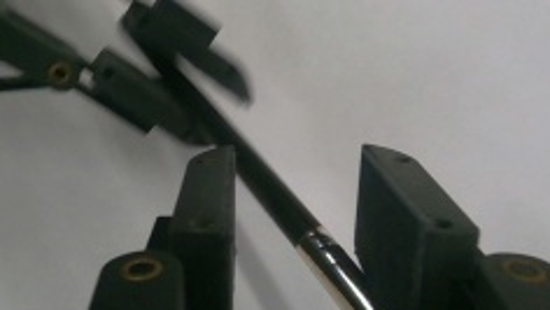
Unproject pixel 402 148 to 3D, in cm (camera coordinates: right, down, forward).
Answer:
(4.4, -0.2, 17.8)

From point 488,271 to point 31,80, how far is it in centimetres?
11.5

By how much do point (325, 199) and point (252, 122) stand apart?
3.9cm

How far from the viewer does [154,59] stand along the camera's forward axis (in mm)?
137

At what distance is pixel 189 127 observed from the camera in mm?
142

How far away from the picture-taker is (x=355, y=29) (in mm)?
193

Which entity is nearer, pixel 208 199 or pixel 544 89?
pixel 208 199

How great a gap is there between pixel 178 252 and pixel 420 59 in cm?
14.1

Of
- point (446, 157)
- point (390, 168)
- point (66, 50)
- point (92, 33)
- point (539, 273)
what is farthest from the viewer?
point (92, 33)

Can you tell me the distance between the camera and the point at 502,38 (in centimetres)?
18.5

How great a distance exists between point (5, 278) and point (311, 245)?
0.135 meters

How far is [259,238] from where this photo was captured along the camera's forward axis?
0.573 ft

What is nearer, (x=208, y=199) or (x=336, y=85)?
(x=208, y=199)

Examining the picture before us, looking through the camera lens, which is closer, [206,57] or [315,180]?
[206,57]

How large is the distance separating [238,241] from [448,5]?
11.6 centimetres

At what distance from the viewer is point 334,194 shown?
0.577 ft

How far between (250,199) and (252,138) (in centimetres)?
2.3

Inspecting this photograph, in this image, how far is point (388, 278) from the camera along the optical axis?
0.281 feet

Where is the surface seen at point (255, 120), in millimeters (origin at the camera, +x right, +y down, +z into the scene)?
(-7, -13, 188)

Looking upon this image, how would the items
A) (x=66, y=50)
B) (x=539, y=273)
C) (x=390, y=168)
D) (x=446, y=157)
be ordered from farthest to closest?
(x=446, y=157)
(x=66, y=50)
(x=390, y=168)
(x=539, y=273)

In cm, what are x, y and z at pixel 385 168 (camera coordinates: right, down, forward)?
(2.0, 0.3, 9.1)

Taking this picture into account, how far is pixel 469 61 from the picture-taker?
184 mm

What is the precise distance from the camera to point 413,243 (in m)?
0.076
